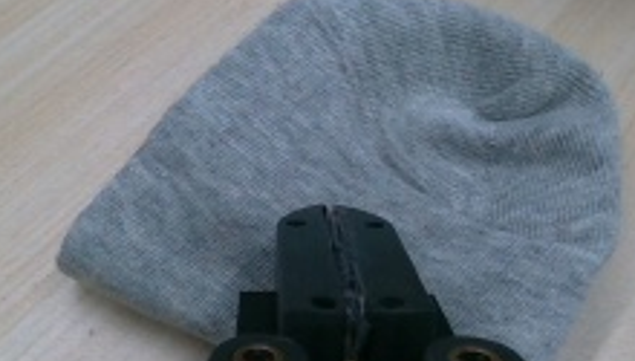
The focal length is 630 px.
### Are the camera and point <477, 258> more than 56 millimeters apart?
Yes.

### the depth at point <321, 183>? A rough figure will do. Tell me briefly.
105 millimeters, roughly.

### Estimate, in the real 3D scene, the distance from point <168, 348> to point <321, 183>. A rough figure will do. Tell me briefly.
Roughly 37 millimeters in a straight line.

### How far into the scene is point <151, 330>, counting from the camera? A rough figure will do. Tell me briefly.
101 millimeters from the camera.

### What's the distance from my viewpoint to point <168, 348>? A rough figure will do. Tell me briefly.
Estimated at 101 millimeters.

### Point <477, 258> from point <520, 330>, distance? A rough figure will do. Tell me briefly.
Around 13 millimeters.

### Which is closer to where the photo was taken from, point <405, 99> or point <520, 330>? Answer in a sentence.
Point <520, 330> sits closer.

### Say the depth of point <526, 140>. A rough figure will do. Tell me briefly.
112 millimeters from the camera.

